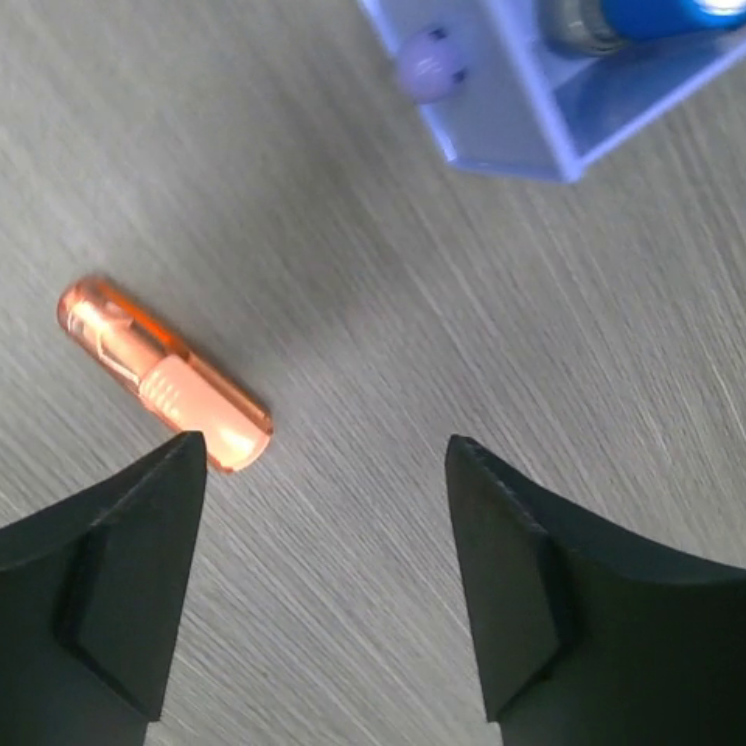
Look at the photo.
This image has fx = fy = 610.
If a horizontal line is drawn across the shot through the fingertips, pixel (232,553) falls below it.
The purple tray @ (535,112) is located 3.6 inches from the end effector's fingertips.
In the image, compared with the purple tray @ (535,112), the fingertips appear lower.
